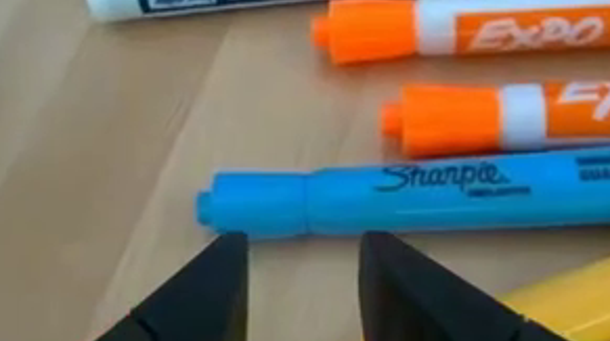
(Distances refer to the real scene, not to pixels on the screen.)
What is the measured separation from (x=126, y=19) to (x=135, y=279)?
3.45 inches

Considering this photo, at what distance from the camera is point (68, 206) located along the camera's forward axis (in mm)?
191

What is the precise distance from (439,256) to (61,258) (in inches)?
3.98

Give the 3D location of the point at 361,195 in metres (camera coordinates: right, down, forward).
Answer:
(0.013, 0.006, 0.166)

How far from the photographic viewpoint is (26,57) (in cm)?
21.9

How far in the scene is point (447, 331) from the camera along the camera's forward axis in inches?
2.93

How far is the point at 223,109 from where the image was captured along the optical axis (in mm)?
200

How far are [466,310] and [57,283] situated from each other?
133mm

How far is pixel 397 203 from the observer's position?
164 mm

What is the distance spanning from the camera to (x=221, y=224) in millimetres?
170

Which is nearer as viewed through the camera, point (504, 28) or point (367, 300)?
point (367, 300)

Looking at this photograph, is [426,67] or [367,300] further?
[426,67]

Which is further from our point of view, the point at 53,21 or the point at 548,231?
the point at 53,21

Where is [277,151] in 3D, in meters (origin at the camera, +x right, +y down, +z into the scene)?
(-0.008, -0.005, 0.191)

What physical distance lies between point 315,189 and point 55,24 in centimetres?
11.8

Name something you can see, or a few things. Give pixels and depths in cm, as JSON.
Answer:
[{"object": "blue Sharpie marker", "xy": [468, 193], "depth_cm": 16.2}]

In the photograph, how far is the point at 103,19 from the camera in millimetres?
215

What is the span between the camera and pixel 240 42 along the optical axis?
0.688 ft
